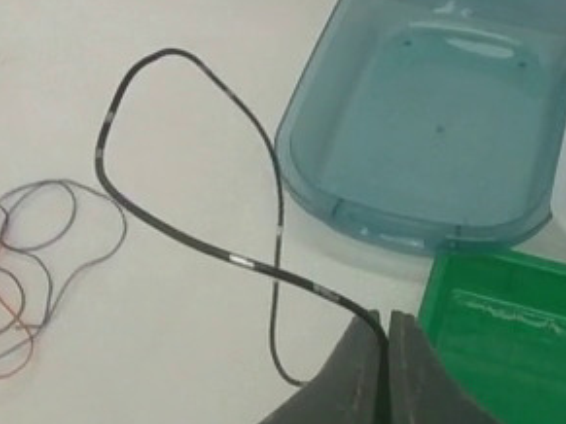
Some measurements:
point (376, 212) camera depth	0.606 meters
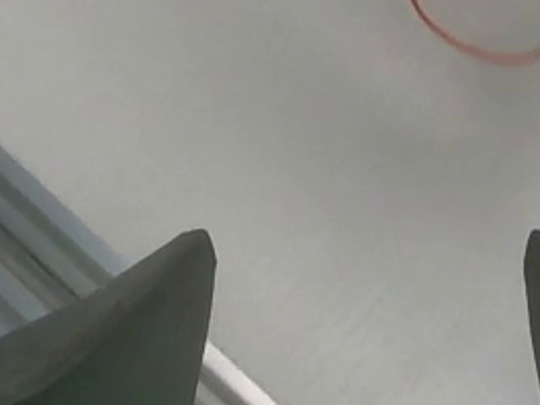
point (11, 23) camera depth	0.333 meters
